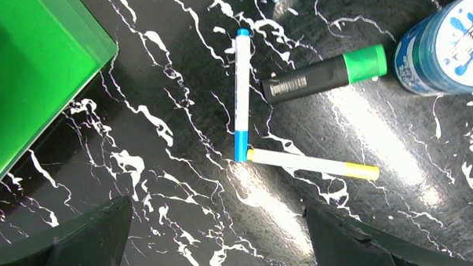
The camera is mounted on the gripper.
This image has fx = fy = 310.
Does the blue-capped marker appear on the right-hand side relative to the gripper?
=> yes
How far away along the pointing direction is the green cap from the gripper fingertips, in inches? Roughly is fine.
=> Roughly 6 inches.
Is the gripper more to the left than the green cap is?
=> yes
